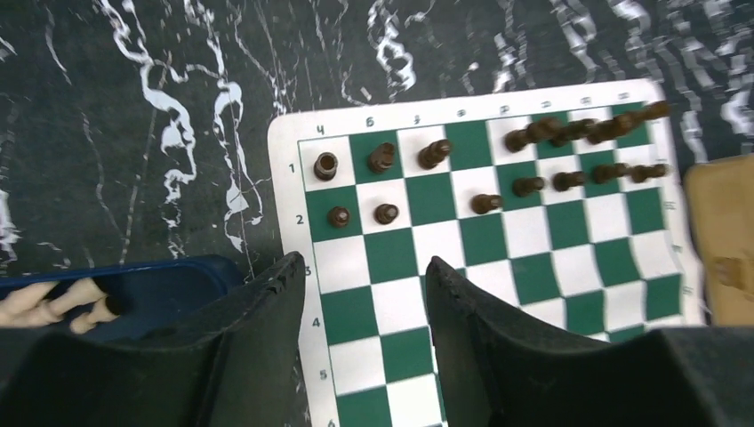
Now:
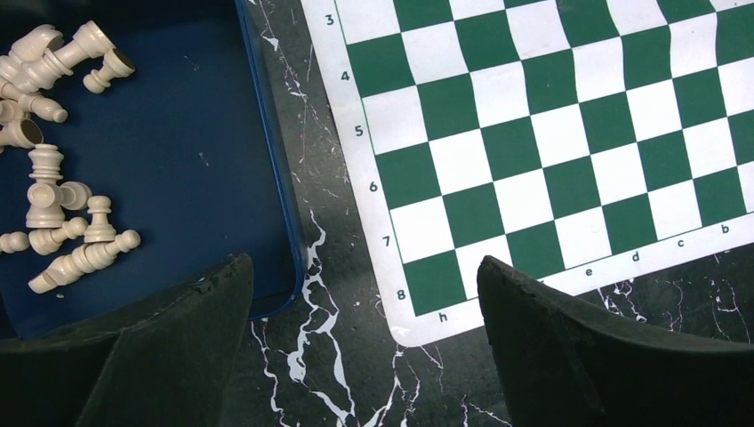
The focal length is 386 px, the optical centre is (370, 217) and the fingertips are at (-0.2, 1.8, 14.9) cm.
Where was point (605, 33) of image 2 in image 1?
[550, 293]
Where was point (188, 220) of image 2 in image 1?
out of view
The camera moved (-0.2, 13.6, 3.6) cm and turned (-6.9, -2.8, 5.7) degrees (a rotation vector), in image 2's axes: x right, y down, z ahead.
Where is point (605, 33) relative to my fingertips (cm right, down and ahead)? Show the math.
Match in image 1: (550, 293)
Lens distortion: small
With the camera's turn undone = (550, 293) rotated by (6.9, 2.8, -5.7) degrees = (575, 228)
Disparity in y = 228 - 33 = 195 px
Pixels from centre = 228 - 217 = 11 px
Depth = (focal length × move down - pixels from centre × move ahead) / disparity = (386 × 13.6 - 11 × 3.6) / 195 = (5249.6 - 39.6) / 195 = 5210 / 195 = 26.7 cm
Right of the camera ≈ 16.5 cm
Down from the camera ≈ -12.9 cm
Offset = (right, down, depth) - fingertips = (16.5, -12.9, 26.7) - (-0.2, 1.8, 14.9) = (16.7, -14.7, 11.8) cm
Would closing now pinch that exact spot? no
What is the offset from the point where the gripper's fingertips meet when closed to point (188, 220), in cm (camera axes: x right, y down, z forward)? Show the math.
Match in image 1: out of view, so can't triangulate
Estimated depth ≈ 24.0 cm
Right of the camera = (x - centre x) × depth / focal length = (188 - 370) × 24.0 / 386 = -11.3 cm
Down from the camera = (y - centre y) × depth / focal length = (220 - 217) × 24.0 / 386 = 0.2 cm
Offset = (right, down, depth) - fingertips = (-11.3, 0.2, 24.0) - (-0.2, 1.8, 14.9) = (-11.1, -1.6, 9.1) cm
Would closing now pinch that exact spot? no
